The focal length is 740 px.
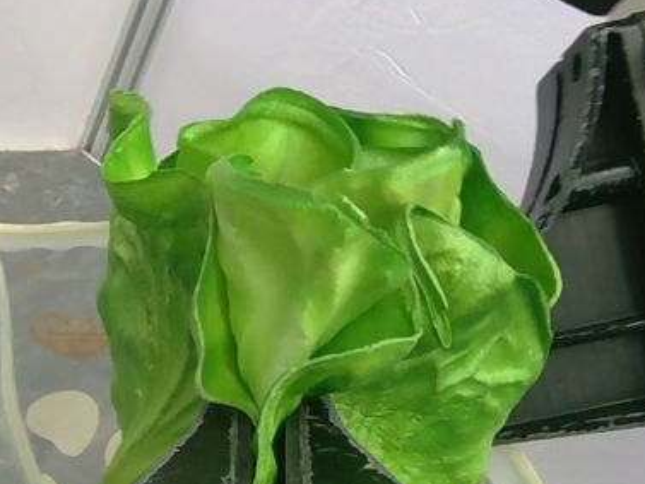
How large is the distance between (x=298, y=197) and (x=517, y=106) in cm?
57.4

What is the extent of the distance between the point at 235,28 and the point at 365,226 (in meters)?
0.694

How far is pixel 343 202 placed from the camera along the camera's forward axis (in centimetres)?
11.8

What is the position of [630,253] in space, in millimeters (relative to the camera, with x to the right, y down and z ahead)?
(80, 3, 197)

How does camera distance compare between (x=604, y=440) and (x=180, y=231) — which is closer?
(x=180, y=231)

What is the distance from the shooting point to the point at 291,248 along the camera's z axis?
105 millimetres

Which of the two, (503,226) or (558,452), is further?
(558,452)

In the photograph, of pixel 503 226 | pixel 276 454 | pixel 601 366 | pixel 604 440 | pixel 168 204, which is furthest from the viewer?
pixel 604 440

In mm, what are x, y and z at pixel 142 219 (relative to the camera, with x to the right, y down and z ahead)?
(-30, -4, 123)

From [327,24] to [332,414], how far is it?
0.646 m

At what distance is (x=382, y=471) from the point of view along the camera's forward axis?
0.092 m

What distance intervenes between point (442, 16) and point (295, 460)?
0.623 metres

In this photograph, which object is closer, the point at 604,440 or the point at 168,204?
the point at 168,204

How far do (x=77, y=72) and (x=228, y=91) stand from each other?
0.526 ft

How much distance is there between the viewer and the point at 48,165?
73.6cm

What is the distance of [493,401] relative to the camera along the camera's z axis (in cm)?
13.0

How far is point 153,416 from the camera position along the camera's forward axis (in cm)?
12.1

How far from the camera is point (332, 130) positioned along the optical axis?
0.129m

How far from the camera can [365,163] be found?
0.132 meters

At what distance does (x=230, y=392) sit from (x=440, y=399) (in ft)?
0.131

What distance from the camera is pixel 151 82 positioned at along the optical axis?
32.06 inches

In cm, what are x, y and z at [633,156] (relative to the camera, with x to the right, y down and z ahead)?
(7.8, -2.1, 19.2)

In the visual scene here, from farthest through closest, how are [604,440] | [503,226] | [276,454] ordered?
1. [604,440]
2. [503,226]
3. [276,454]
